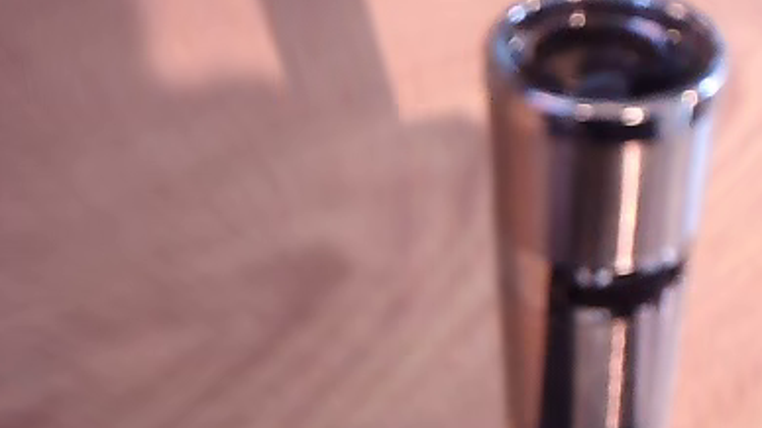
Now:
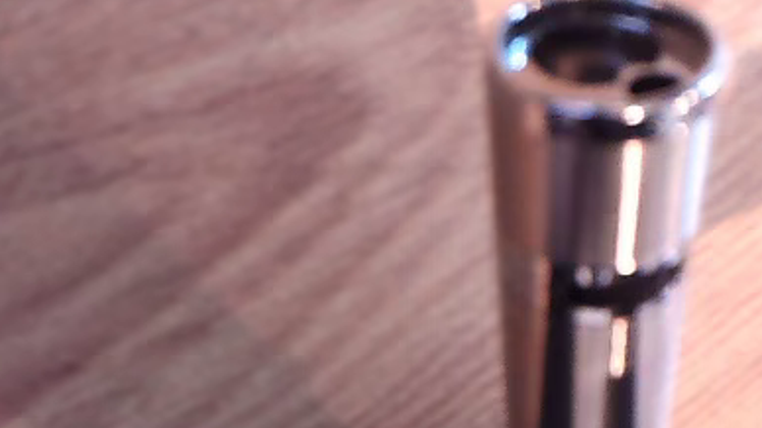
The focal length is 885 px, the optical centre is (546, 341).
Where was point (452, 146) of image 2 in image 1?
[356, 299]
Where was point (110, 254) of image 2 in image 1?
[126, 385]
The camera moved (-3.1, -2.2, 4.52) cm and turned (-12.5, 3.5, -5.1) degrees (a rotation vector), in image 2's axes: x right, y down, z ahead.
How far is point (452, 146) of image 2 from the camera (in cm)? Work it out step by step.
Same point in image 1: (356, 299)
Lens distortion: small
With the camera's turn undone = (356, 299) rotated by (12.5, -3.5, 5.1) degrees = (304, 78)
Disparity in x = 304 - 452 = -148 px
Pixels from centre = 304 - 546 = -242 px
Depth = (focal length · move right - pixels from centre · move ahead) / disparity = (885 · (-3.1) - (-242) · 4.52) / (-148) = (-2743.5 - (-1093.84)) / (-148) = -1649.66 / (-148) = 11.1 cm
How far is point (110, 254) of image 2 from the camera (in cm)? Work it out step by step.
Same point in image 1: (126, 385)
Lens distortion: small
With the camera's turn undone = (126, 385) rotated by (12.5, -3.5, 5.1) degrees = (56, 147)
Disparity in y = 147 - 254 = -107 px
Pixels from centre = 147 - 341 = -194 px
Depth = (focal length · move down - pixels from centre · move ahead) / disparity = (885 · (-2.2) - (-194) · 4.52) / (-107) = (-1947 - (-876.88)) / (-107) = -1070.12 / (-107) = 10.0 cm
